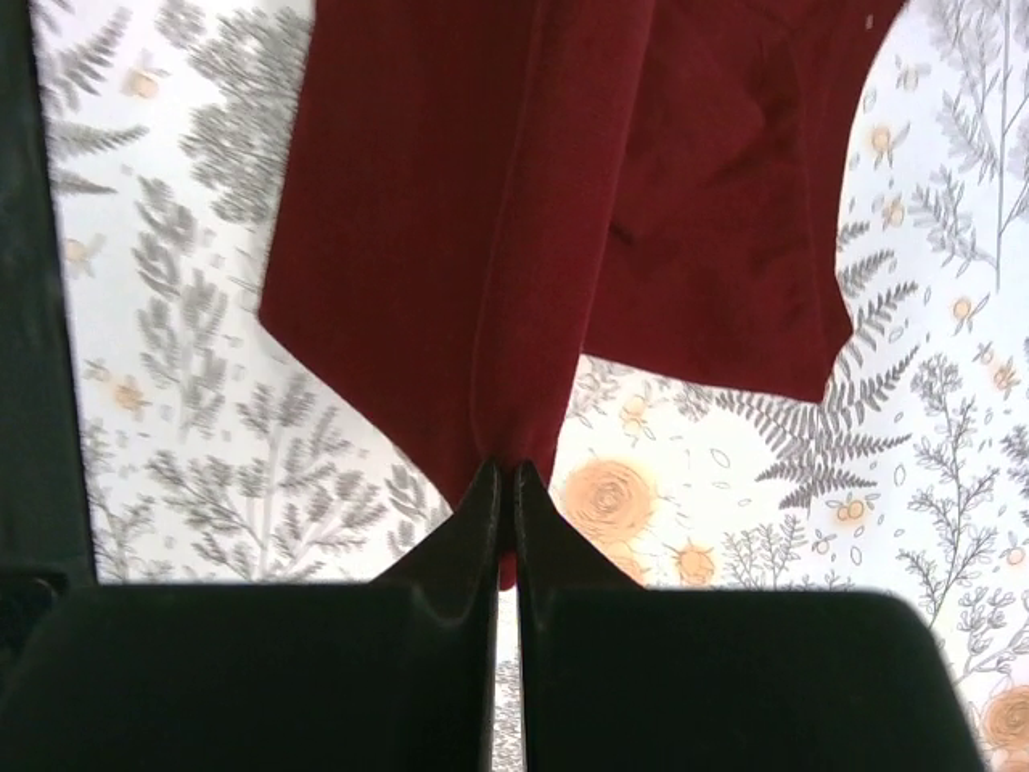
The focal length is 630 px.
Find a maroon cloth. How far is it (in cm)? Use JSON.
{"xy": [687, 184], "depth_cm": 26.2}
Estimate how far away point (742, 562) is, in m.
0.309
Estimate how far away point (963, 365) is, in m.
0.297
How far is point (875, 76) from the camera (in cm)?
26.8
